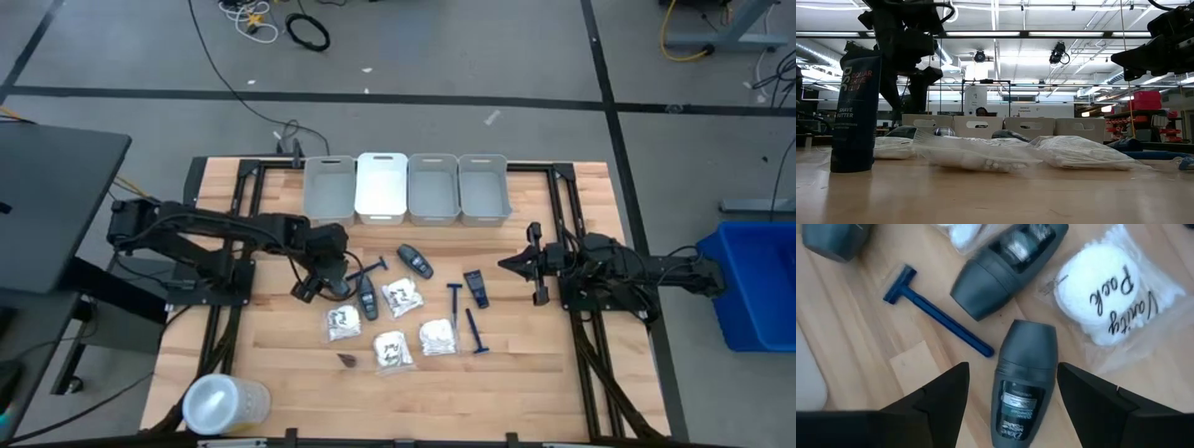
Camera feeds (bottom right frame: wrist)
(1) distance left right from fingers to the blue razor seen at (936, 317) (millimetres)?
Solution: left: 64 millimetres
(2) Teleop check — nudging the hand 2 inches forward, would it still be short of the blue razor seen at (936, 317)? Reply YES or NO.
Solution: YES
